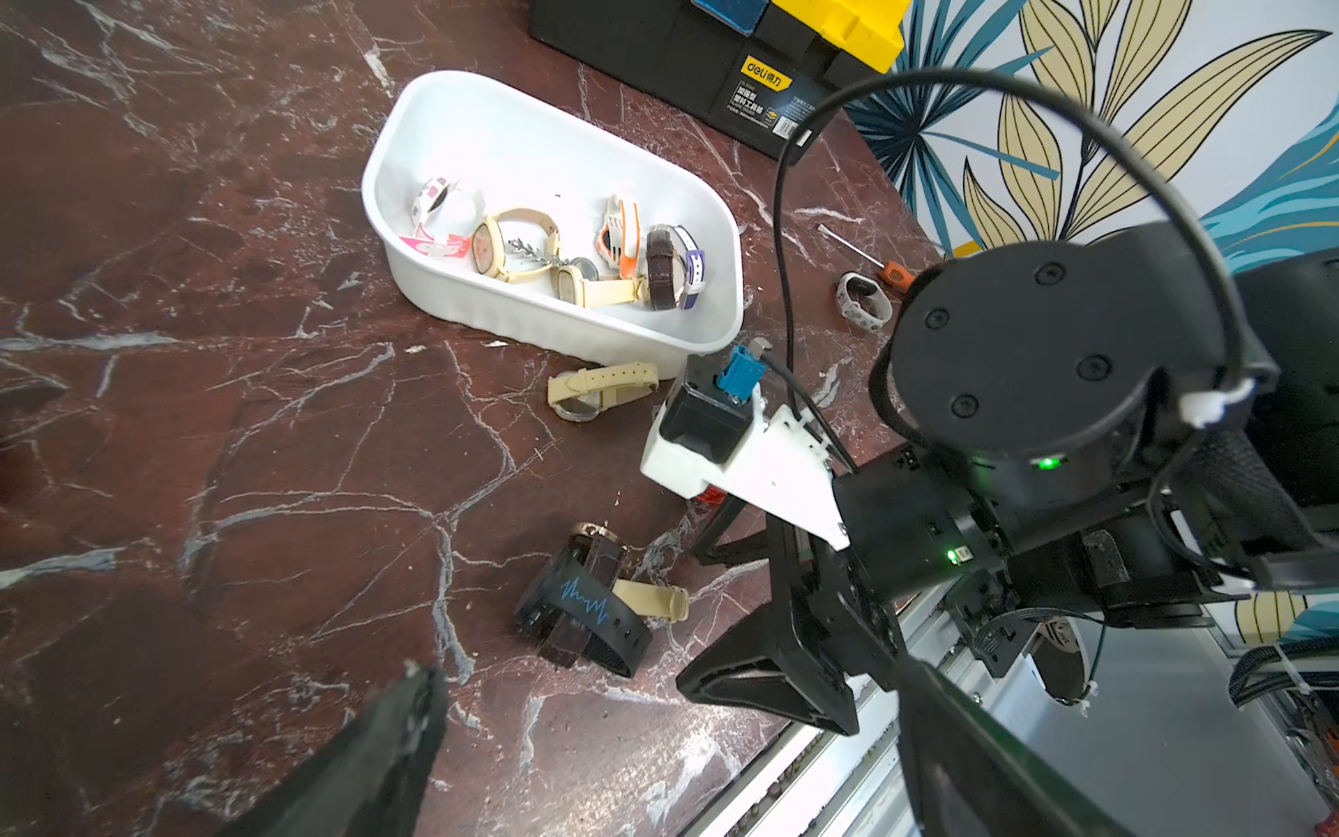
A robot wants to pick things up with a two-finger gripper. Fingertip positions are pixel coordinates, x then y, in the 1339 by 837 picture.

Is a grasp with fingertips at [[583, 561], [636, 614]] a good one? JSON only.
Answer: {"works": false, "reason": "too_narrow"}

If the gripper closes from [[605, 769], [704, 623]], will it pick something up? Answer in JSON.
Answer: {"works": false, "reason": "misses"}

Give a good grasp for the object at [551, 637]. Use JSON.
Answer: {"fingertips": [[567, 689], [613, 518]]}

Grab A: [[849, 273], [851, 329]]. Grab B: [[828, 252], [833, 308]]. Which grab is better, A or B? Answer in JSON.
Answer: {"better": "A", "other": "slips"}

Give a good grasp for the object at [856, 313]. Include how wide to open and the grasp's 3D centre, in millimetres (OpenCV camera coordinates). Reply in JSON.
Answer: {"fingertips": [[831, 289], [891, 323]], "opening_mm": 87, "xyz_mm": [218, -115, 524]}

